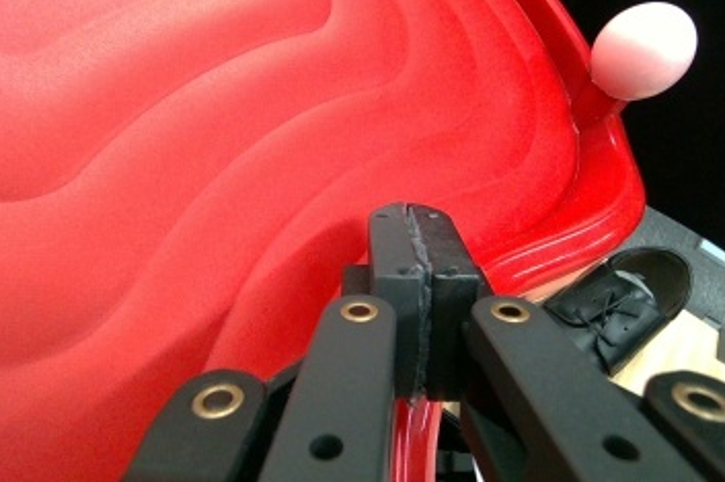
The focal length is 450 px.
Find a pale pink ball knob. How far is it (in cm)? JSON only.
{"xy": [643, 48], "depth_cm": 14.5}
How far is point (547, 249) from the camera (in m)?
0.125
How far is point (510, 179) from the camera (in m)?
0.150
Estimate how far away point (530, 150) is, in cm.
15.8
